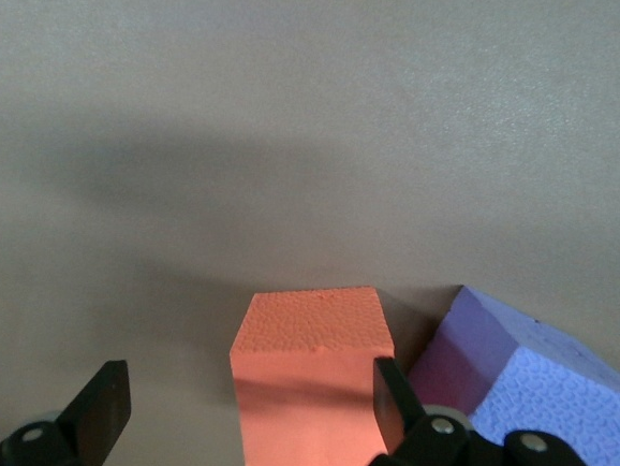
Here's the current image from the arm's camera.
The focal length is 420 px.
In the camera's view, which direction should the gripper travel to get farther from the purple block located at (497, 365), left or right? Answer: left
Suppose a hand passes sideways just in front of the lens, blocking the purple block located at (497, 365) earlier than the orange block located at (306, 347). From which side, left or right, did it enter? Answer: right
